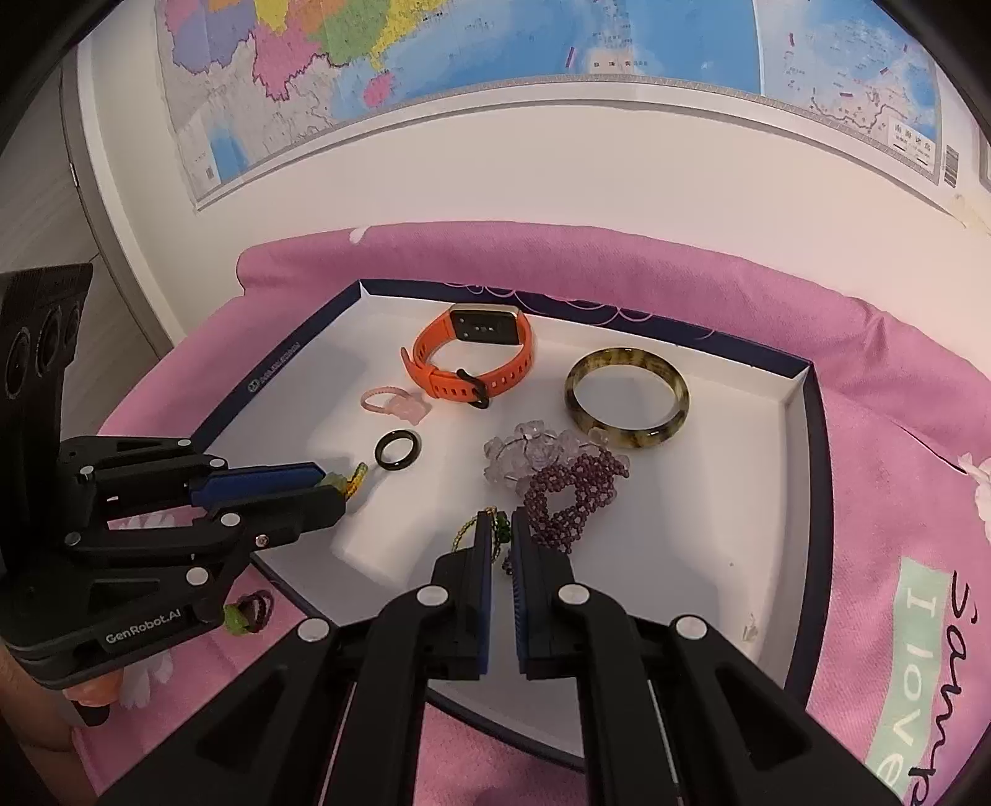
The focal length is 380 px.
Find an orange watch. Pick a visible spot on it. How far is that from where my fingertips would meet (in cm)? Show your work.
Where the fingertips would meet: pixel (500, 534), depth ≈ 12.9 cm
Orange watch: pixel (466, 320), depth ≈ 21.3 cm
Ahead = object depth - fingertip depth = 21.3 - 12.9 = 8.4 cm
Right of the fingertips ≈ -1.9 cm
Down from the fingertips ≈ -10.0 cm
Total distance = sqrt(ahead^2 + right^2 + down^2) = sqrt(8.4^2 + (-1.9)^2 + (-10.0)^2) = 13.2 cm
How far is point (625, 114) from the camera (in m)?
0.16
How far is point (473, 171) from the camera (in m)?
0.24
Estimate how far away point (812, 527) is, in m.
0.10
